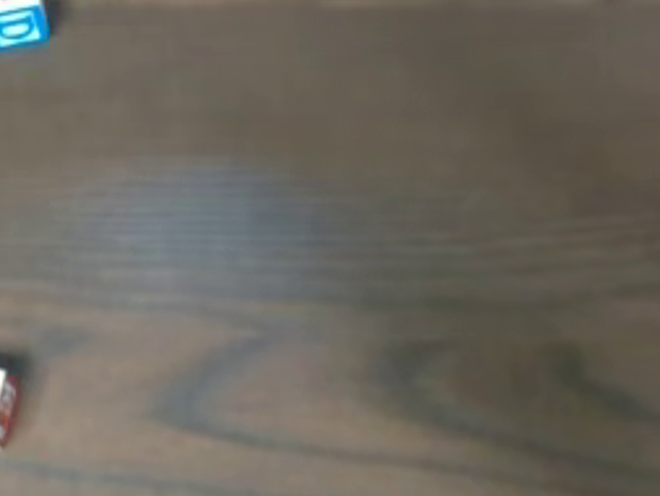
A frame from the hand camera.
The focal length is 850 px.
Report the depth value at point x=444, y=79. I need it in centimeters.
About 44.8 cm
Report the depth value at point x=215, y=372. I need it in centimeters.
About 37.4 cm
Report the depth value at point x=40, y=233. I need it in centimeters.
About 38.7 cm
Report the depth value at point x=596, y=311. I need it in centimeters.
About 41.1 cm
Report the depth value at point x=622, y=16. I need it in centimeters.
About 47.5 cm
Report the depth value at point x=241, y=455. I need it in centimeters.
About 36.2 cm
